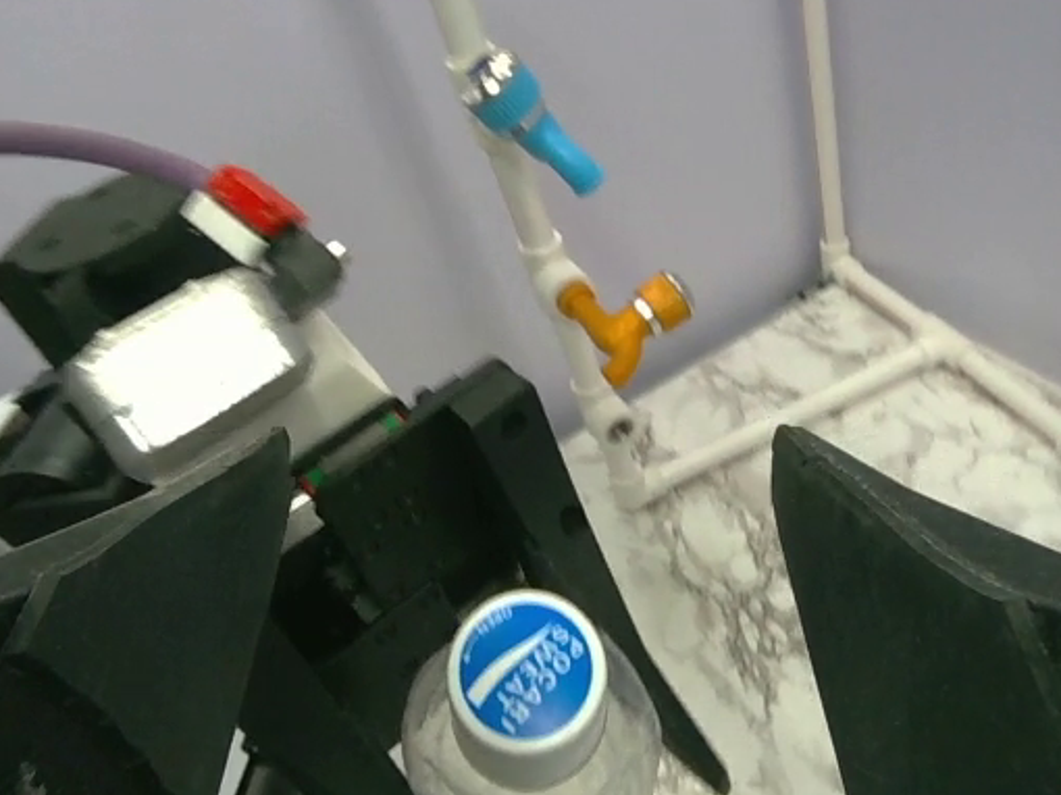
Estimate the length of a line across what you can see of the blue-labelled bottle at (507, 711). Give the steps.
Physical span ≈ 6.2 cm
Opposite edges: (406, 711), (654, 711)
Apparent span = 654 - 406 = 248 px
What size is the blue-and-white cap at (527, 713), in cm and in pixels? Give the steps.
Physical span ≈ 3.6 cm
Opposite edges: (527, 590), (527, 787)
Apparent span = 787 - 590 = 197 px
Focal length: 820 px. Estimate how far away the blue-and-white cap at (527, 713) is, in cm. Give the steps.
Distance = focal length · physical span / apparent span = 820 · 3.6 / 197 = 15.0 cm
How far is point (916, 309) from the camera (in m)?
0.88
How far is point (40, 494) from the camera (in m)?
0.28
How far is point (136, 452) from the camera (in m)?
0.15
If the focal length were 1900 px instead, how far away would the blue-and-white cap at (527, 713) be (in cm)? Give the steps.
Distance = focal length · physical span / apparent span = 1900 · 3.6 / 197 = 34.7 cm
